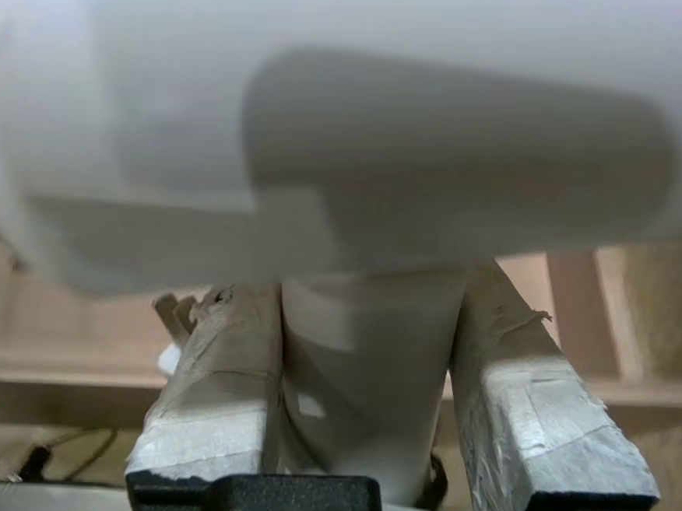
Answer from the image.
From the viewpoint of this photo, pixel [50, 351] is 51 centimeters away.
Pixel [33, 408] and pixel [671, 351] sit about 58 centimeters from each other.
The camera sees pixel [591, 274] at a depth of 52 centimeters.
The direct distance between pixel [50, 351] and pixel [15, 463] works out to 19 centimeters.
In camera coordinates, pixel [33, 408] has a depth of 45 centimeters.
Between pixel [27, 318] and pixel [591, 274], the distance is 59 centimeters.
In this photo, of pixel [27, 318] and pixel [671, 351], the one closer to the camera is pixel [671, 351].
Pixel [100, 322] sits 52 centimeters from the camera.
